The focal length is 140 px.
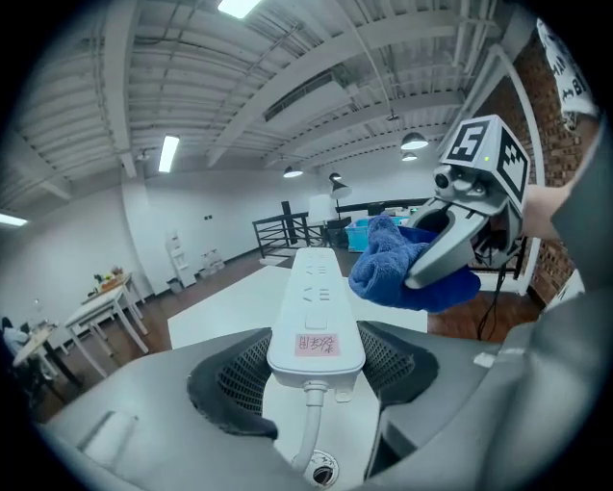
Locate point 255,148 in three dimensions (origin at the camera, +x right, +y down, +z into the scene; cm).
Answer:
(-134.4, -254.4, 330.7)

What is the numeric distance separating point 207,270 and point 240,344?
148.27 inches

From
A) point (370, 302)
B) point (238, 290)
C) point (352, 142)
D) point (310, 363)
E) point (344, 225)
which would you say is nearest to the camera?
point (310, 363)

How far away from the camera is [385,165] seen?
406.7 centimetres

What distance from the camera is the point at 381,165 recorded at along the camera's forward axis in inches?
162.26

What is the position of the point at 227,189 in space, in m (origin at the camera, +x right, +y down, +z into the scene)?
(-2.058, -1.472, 3.399)

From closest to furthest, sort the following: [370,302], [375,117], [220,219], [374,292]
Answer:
[374,292], [370,302], [375,117], [220,219]

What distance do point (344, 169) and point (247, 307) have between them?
540.3cm

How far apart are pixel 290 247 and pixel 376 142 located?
160.18 inches

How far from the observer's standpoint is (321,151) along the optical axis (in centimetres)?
439.7

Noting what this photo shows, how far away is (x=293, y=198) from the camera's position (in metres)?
4.98

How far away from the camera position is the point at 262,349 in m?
0.07

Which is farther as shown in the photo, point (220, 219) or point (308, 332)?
point (220, 219)

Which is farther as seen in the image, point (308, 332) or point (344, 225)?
point (344, 225)

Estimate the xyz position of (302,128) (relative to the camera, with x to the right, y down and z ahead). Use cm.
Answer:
(-10.0, -274.6, 287.5)

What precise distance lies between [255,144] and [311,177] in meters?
2.88

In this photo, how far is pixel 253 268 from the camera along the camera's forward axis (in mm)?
2999

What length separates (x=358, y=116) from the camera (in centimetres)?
235.2

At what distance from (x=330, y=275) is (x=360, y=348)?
0.07m

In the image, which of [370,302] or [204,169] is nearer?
[370,302]

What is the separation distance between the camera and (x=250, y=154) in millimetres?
3539

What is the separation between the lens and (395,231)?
144 mm

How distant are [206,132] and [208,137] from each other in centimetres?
19.0
